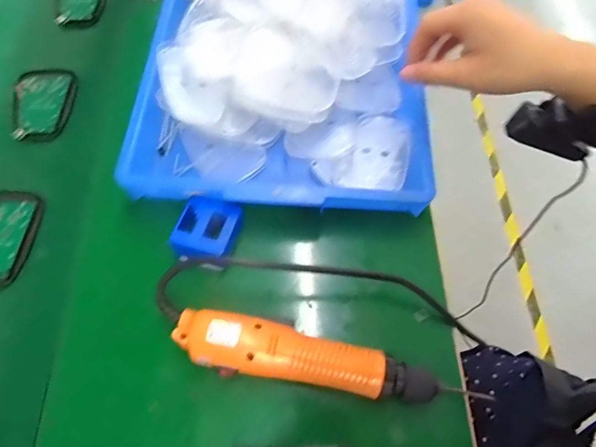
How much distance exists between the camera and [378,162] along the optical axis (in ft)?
1.267

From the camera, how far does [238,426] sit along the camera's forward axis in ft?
1.491

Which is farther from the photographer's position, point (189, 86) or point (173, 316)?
point (189, 86)

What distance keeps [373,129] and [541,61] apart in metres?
0.163

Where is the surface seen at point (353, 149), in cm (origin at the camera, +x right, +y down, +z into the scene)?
(5.6, -7.5, 39.5)

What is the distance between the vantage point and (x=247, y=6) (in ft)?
1.354

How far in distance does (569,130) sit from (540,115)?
3.6 centimetres

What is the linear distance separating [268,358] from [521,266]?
3.655 feet

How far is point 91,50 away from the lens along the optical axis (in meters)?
0.528

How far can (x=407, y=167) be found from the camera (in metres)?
0.371

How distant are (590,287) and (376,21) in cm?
109.2

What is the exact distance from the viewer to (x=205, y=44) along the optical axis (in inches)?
15.73

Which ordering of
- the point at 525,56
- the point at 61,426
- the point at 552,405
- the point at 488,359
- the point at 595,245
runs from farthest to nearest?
the point at 595,245
the point at 488,359
the point at 552,405
the point at 61,426
the point at 525,56

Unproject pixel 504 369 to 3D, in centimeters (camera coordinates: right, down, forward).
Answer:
(25.0, 17.7, 47.3)

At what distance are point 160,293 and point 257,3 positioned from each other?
31.7cm

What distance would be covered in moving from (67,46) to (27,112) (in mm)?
148

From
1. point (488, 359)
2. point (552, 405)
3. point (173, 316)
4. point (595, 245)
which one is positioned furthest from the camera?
point (595, 245)

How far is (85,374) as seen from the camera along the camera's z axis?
1.317 ft

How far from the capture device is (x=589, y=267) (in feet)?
3.609

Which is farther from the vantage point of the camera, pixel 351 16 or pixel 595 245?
pixel 595 245

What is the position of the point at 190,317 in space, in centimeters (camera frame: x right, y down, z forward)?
(-8.7, 7.6, 31.1)

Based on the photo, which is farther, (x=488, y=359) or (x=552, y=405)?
(x=488, y=359)

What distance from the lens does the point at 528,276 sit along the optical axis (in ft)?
3.855
